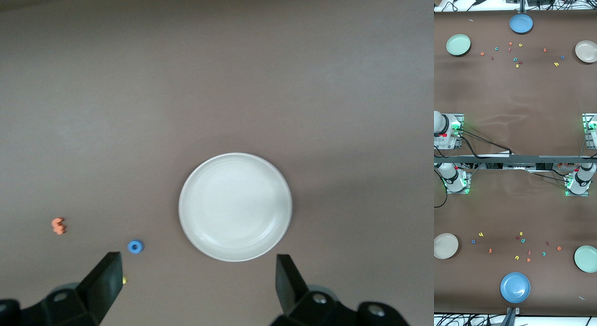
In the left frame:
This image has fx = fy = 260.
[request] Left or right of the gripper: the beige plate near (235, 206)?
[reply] Should be right.
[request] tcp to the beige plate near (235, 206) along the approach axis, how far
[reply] About 0.316m, forward only.
